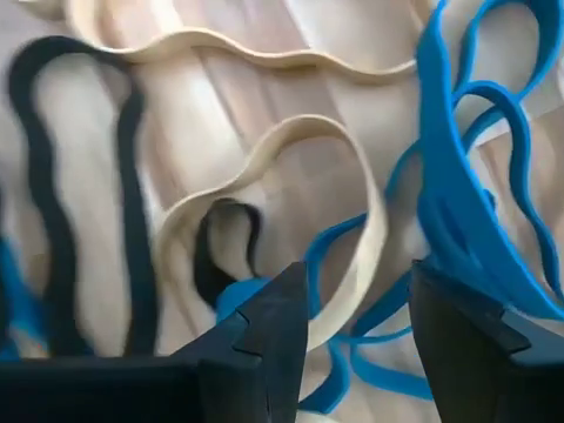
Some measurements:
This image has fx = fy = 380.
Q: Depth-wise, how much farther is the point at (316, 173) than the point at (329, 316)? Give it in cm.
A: roughly 3.6 cm
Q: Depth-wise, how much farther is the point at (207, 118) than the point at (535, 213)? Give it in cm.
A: roughly 2.9 cm
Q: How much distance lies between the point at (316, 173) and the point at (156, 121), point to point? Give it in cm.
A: roughly 7.4 cm
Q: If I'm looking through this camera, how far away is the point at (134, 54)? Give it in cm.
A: roughly 16.7 cm
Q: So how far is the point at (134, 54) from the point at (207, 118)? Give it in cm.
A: roughly 3.9 cm
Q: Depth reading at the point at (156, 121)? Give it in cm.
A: roughly 17.3 cm
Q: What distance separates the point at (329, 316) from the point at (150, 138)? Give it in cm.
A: roughly 11.0 cm
